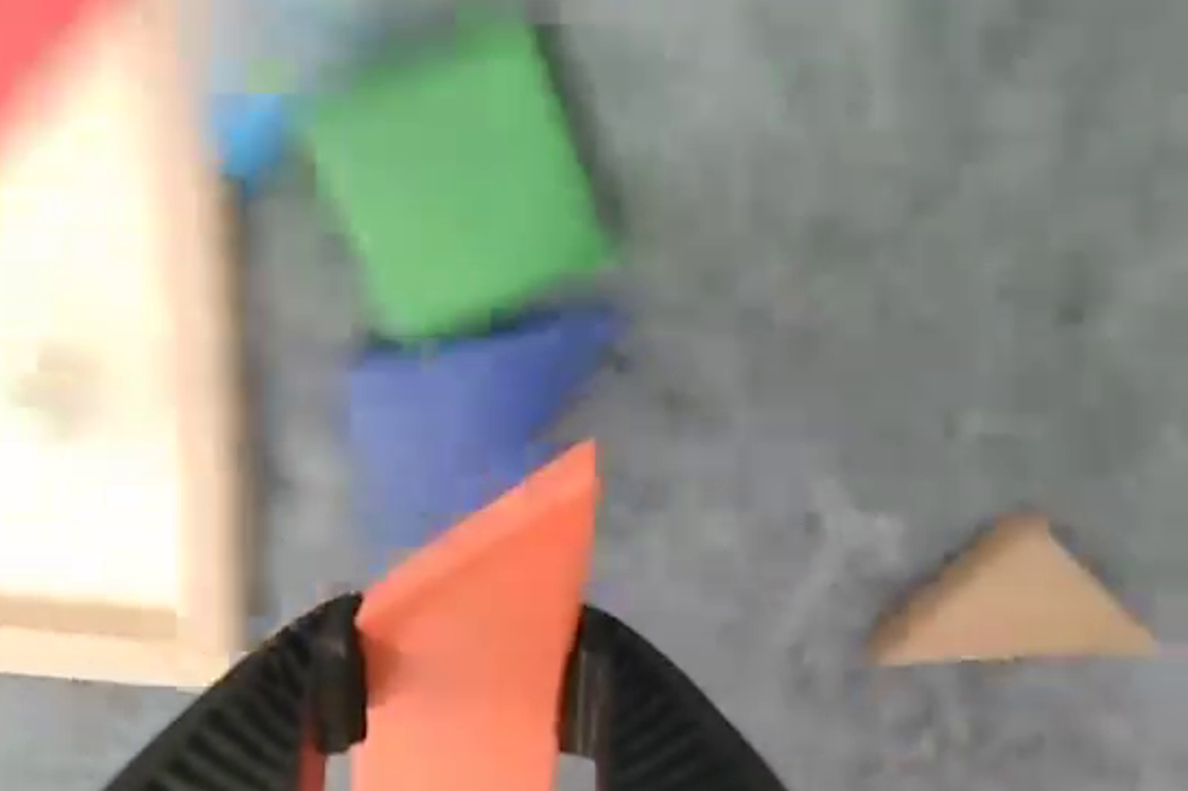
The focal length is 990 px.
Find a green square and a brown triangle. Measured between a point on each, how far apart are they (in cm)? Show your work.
Green square: at (454, 177), depth ≈ 14.5 cm
Brown triangle: at (1016, 598), depth ≈ 16.6 cm
Offset in the image plane ≈ 11.3 cm
Depth offset = 16.6 − 14.5 = 2.1 cm
Distance = √(offset in the image plane² + depth offset²) = √(11.3² + 2.1²) = 11.5 cm
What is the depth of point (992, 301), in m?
0.154
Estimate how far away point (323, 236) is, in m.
0.154
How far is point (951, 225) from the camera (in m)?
0.150
